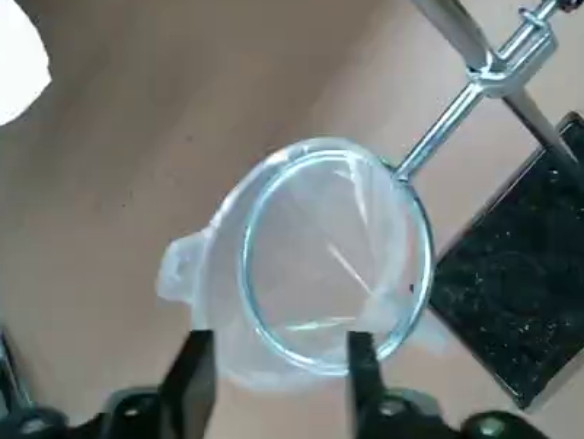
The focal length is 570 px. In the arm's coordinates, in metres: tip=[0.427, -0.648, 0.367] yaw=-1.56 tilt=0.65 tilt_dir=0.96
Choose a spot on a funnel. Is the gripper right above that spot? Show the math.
Funnel: pixel (226, 263)
Going straight down, the gripper lands at: (543, 326)
Offset right in the picture: about -0.050 m
Offset up in the picture: about 0.030 m
Picture right, in the arm's axes = (cos(yaw), sin(yaw)) = (cos(-1.56), sin(-1.56)) = (0.011, -1.000)
Picture up, in the arm's axes = (-sin(yaw), cos(yaw)) = (1.000, 0.011)
Move = offset right * picture right + offset up * picture up = -0.050 * (0.011, -1.000) + 0.030 * (1.000, 0.011) = (0.029, 0.050) m
Goal = tip + move = (0.427, -0.648) + (0.029, 0.050) = (0.456, -0.598) m
Distance to move = sqrt(0.029^2 + 0.050^2) = 0.058 m
Lined up (within 0.02 m)? 0.058 >= 0.02, so no
